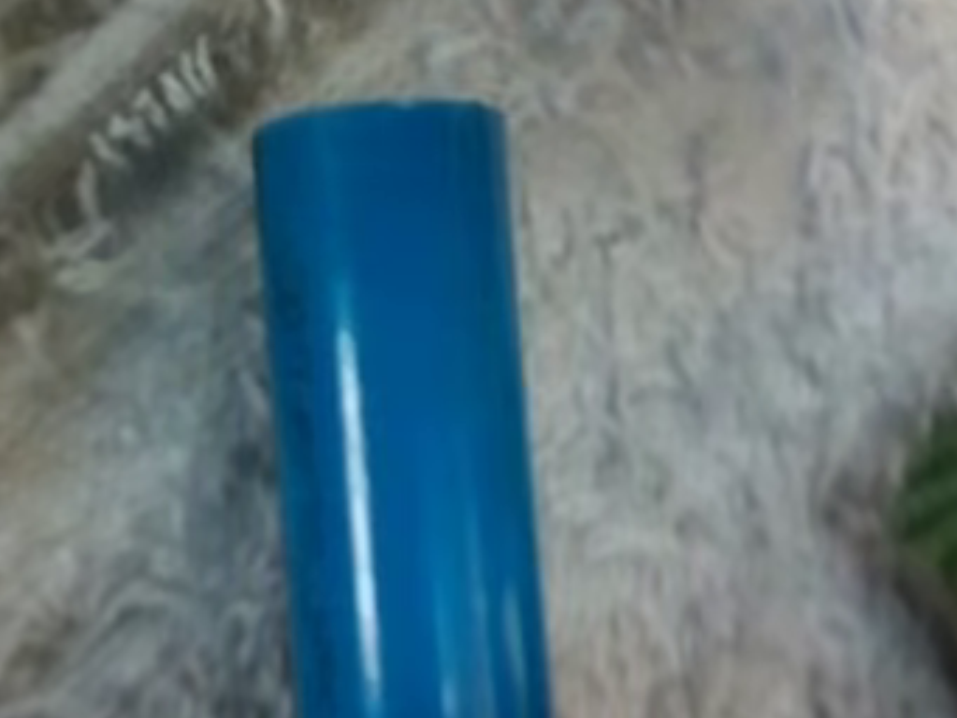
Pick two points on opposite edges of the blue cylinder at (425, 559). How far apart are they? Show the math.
Actual span ≈ 1.5 cm
Edge pixels: (289, 571), (535, 551)
Apparent span = √((535 − 289)² + (571 − 551)²) = 247 px
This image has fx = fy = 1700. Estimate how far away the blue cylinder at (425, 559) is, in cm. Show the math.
Depth = focal length × actual span / apparent span = 1700 × 1.5 / 247 = 10.3 cm
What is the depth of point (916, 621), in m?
0.148
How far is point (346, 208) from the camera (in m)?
0.100
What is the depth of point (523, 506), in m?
0.103
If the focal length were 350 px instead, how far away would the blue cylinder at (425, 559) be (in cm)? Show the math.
Depth = focal length × actual span / apparent span = 350 × 1.5 / 247 = 2.1 cm
